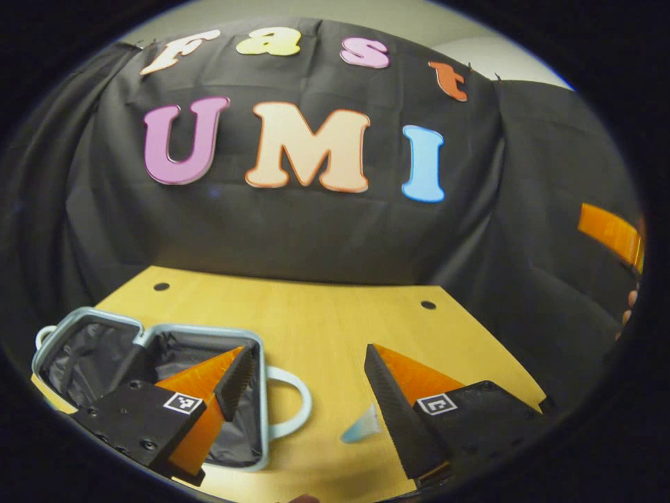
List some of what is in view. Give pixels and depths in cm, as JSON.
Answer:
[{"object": "case", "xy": [158, 364], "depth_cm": 24.8}, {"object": "table", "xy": [318, 315], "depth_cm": 53.8}]

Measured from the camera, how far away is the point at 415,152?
2.003 ft

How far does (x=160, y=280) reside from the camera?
54.6 cm

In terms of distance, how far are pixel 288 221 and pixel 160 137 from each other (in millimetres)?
517

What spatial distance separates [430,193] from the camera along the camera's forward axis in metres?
0.66

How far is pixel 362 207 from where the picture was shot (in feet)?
2.14

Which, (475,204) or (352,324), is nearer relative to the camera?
(352,324)

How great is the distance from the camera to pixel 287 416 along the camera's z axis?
0.25 m

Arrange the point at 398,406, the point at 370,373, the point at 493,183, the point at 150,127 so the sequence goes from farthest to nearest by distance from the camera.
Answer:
the point at 493,183 → the point at 150,127 → the point at 370,373 → the point at 398,406

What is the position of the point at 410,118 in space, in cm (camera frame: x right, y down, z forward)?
(25.5, -48.1, 57.1)

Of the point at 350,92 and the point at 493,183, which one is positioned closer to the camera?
the point at 350,92

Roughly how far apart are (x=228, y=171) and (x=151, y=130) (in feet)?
1.11

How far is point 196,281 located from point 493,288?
103.2 cm

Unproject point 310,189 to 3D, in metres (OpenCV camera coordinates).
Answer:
(-0.066, -0.194, 0.593)

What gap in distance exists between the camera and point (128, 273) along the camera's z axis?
23.02 inches

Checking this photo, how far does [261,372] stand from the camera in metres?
0.27

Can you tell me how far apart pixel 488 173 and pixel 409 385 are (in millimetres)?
883

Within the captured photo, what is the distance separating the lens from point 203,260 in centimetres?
63.1
